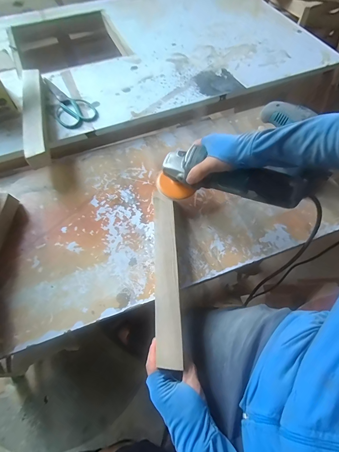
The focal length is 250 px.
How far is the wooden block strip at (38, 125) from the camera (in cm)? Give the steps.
Opposite edges: (29, 69), (38, 168)
Physical span parallel to the image plane: about 25.8 cm
Span in pixels = sqrt((38 - 29)^2 + (168 - 69)^2) = 99 px
Depth = focal length * physical span / span in pixels = 250 * 25.8 / 99 = 65.2 cm
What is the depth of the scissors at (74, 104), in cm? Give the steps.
Opposite edges: (43, 81), (98, 112)
Physical span parallel to the image plane: about 17.5 cm
Span in pixels = sqrt((98 - 43)^2 + (112 - 81)^2) = 63 px
Depth = focal length * physical span / span in pixels = 250 * 17.5 / 63 = 69.4 cm
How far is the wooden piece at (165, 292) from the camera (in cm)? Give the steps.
Opposite edges: (163, 195), (170, 369)
Physical span parallel to the image plane: about 33.2 cm
Span in pixels = sqrt((170 - 163)^2 + (369 - 195)^2) = 174 px
Depth = focal length * physical span / span in pixels = 250 * 33.2 / 174 = 47.7 cm
